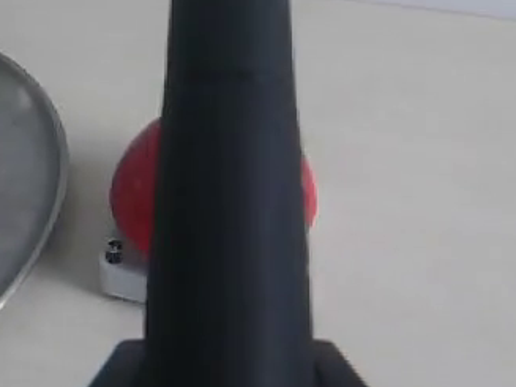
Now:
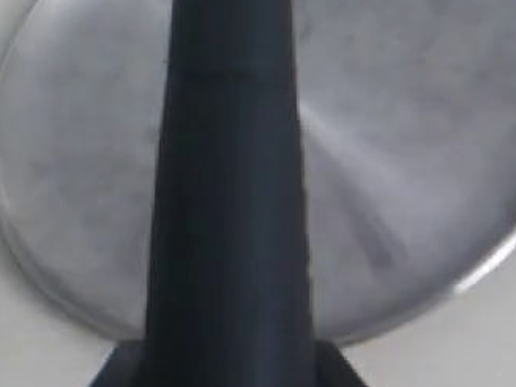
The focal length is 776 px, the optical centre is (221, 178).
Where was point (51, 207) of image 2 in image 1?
out of view
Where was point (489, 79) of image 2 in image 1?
out of view
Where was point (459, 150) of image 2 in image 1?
out of view
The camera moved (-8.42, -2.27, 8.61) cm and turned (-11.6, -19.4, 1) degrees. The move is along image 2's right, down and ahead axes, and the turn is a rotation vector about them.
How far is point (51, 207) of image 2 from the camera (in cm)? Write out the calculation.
In image 1: out of view, so can't triangulate
Depth ≈ 33.8 cm
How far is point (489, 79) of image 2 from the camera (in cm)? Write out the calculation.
In image 1: out of view, so can't triangulate
Depth ≈ 30.9 cm
